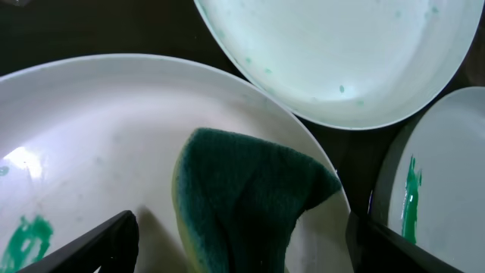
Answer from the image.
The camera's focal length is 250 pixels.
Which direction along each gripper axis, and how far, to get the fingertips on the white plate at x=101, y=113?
left by 58mm, up by 36mm, forward by 25mm
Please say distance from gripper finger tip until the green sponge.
21mm
